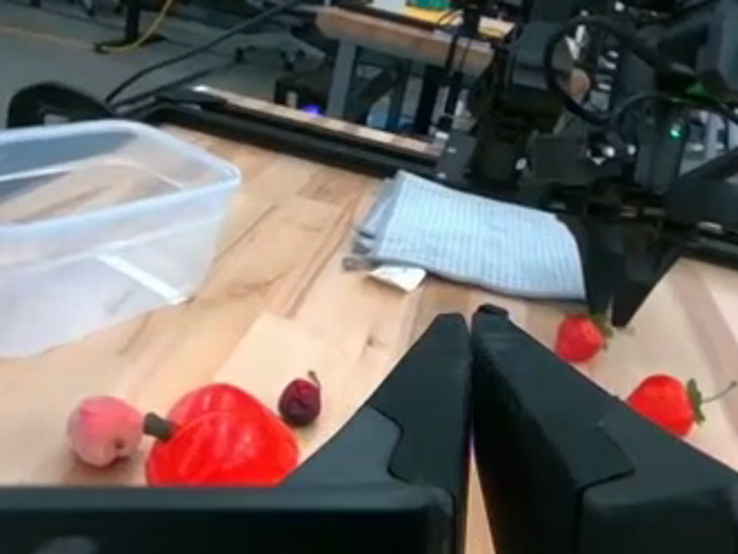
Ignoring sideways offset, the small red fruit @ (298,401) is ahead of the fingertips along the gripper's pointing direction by 22.7 cm.
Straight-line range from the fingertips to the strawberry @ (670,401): 36.2 cm.
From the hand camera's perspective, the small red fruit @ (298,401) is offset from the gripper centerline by 16.3 cm down.
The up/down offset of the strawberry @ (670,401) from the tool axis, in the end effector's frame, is 19.1 cm down.
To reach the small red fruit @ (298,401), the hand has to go left.
